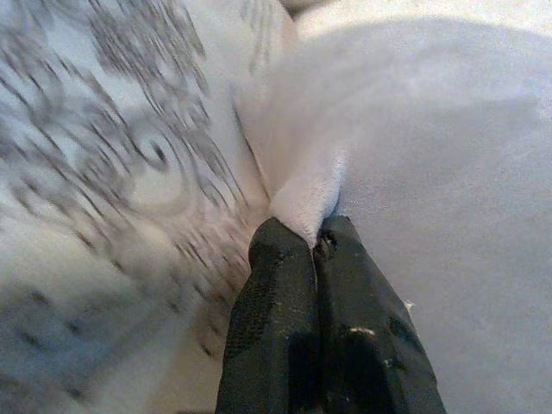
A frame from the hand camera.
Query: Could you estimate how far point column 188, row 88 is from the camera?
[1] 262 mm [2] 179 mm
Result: 2
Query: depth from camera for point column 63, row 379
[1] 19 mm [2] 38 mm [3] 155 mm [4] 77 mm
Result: 4
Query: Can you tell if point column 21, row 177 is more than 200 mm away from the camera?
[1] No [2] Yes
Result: 1
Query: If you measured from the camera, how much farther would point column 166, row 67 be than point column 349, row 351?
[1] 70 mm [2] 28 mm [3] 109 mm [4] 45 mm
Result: 3
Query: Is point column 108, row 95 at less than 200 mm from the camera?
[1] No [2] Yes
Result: 2
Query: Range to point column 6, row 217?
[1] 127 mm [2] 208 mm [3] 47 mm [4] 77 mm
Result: 4
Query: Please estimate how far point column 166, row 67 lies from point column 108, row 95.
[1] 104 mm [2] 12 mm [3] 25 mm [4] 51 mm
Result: 4
